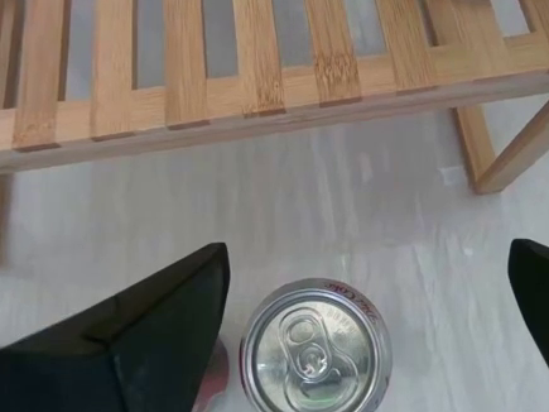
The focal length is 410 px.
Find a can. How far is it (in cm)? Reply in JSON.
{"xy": [314, 360], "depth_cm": 15.7}
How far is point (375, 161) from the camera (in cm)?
31.3
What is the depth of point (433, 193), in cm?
30.2
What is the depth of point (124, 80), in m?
0.147
